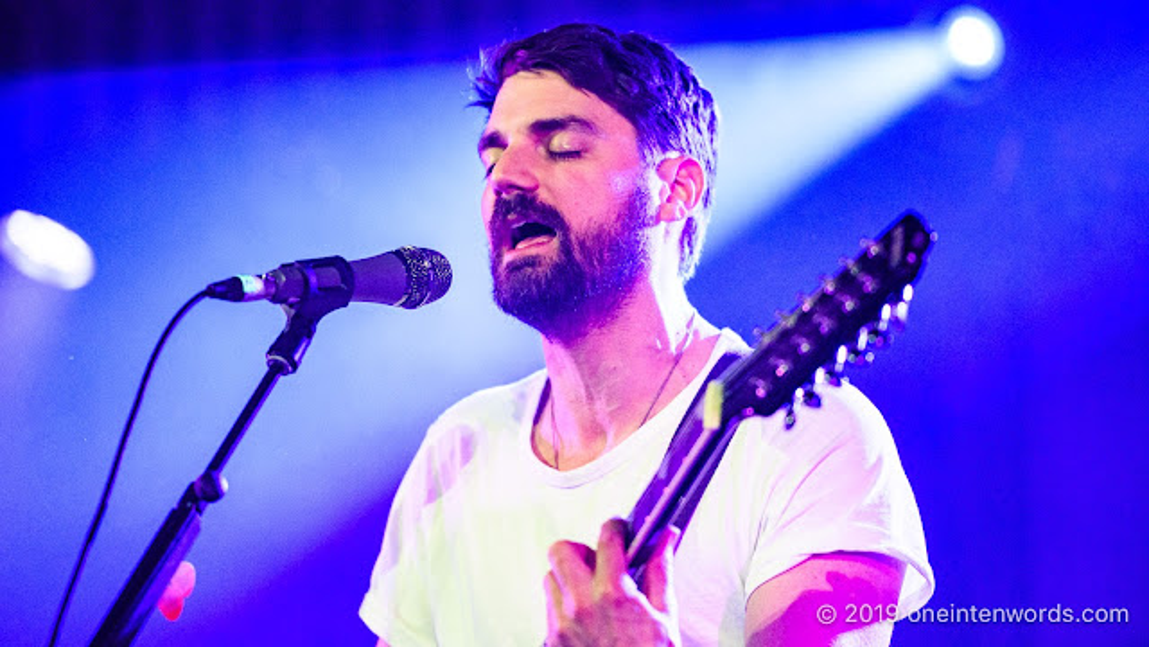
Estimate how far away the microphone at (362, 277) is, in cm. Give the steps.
Opposite edges: (210, 284), (451, 283)
Physical size across the line of sight: about 15.9 cm
Size in the image = sqrt((451 - 210)^2 + (284 - 283)^2) = 241 px
Focal length: about 4580 px
Distance from the camera = focal length * physical size / size in the image = 4580 * 15.9 / 241 = 302.2 cm
